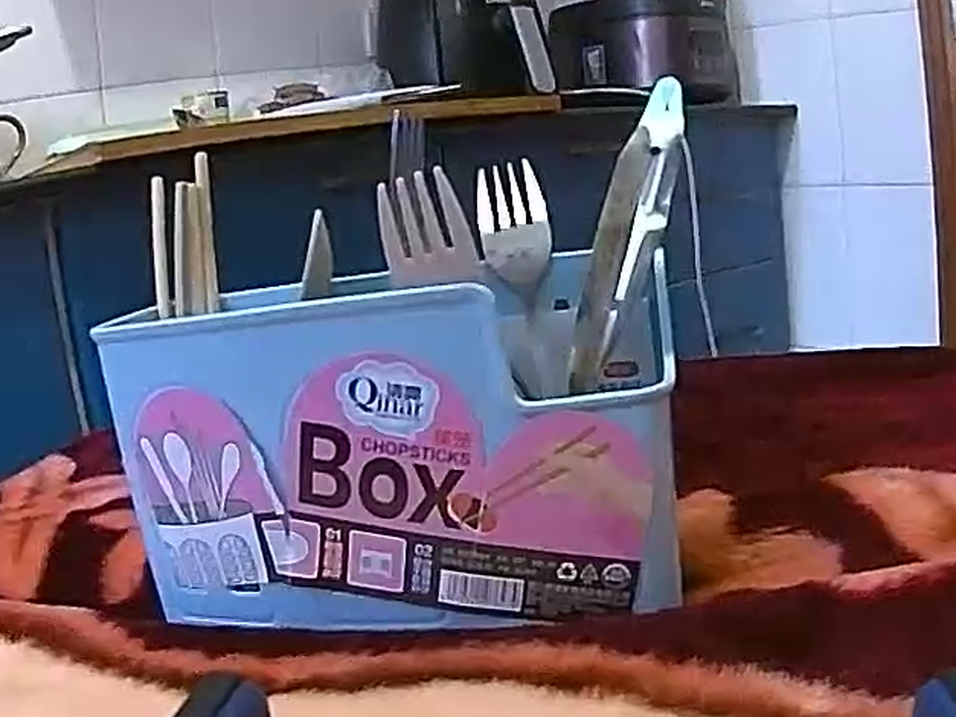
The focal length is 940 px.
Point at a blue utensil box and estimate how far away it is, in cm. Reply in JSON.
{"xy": [340, 461], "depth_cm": 27.8}
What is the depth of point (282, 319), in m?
0.27
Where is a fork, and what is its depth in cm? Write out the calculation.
Location: (426, 234)
Endpoints: (412, 175), (439, 283)
Apparent size = sqrt((439 - 412)^2 + (283 - 175)^2) = 111 px
Real size ≈ 3.2 cm
Depth = focal length * real size / apparent size = 940 * 3.2 / 111 = 27.1 cm
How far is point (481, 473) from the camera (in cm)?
27.6
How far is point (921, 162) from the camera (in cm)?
144.6
